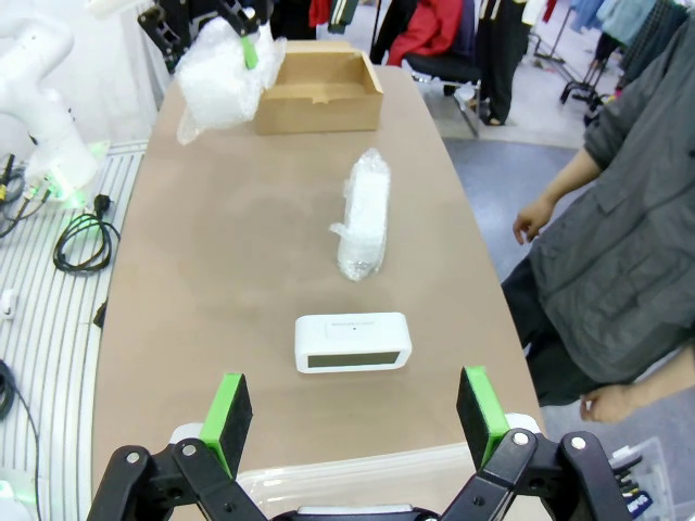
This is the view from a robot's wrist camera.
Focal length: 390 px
> Please give distance of the spot at pixel (452,312) from the spot at pixel (323,279).
Options: 19 cm | 83 cm | 174 cm | 40 cm
19 cm
> what is distance of the spot at pixel (652,55) to the camera
Options: 104 cm | 188 cm
188 cm
> Report the depth value at the spot at pixel (276,379).
Options: 96 cm | 48 cm | 387 cm | 193 cm
48 cm
> How far from the camera would you say the spot at pixel (83,252) is?
Options: 101 cm | 70 cm
70 cm
> How far is the spot at pixel (158,77) from where the picture was taken?
Options: 190 cm | 385 cm
190 cm
